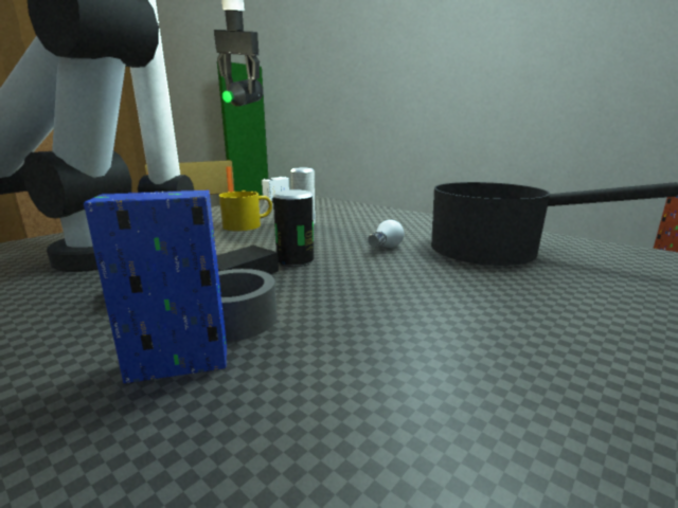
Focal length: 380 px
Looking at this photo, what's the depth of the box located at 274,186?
117.5 centimeters.
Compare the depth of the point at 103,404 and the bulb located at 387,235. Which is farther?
The bulb located at 387,235.
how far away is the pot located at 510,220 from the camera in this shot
61.7 centimeters.
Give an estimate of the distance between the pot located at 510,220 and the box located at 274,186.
75.3 centimeters.
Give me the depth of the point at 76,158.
57.9 centimeters.
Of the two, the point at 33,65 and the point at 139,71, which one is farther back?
The point at 139,71.
